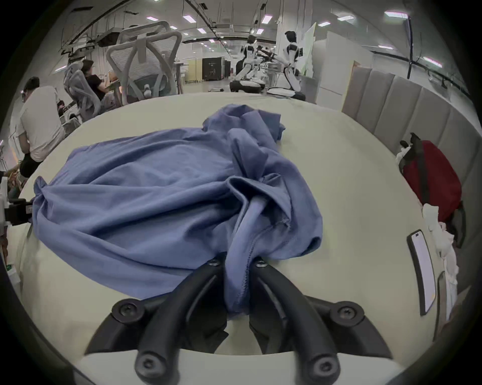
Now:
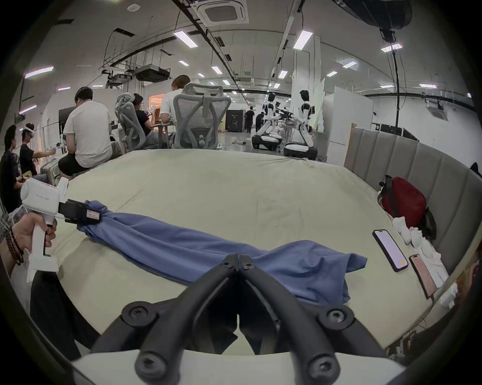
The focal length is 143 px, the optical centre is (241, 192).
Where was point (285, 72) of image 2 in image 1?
[270, 17]
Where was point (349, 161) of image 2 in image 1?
[350, 106]
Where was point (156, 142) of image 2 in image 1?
[112, 104]
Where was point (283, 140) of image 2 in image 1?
[266, 85]
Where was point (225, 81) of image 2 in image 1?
[201, 29]
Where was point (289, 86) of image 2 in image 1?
[274, 32]
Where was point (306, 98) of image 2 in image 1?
[293, 40]
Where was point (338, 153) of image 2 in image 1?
[331, 100]
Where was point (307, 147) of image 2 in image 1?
[293, 91]
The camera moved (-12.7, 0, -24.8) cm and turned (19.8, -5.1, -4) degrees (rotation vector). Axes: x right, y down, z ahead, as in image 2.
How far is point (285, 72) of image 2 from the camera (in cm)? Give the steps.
In image 1: (270, 17)
Lens distortion: too large to triangulate
Depth ≈ 470.1 cm
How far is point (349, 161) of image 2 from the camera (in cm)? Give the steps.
In image 1: (350, 106)
Lens distortion: too large to triangulate
Depth ≈ 87.4 cm
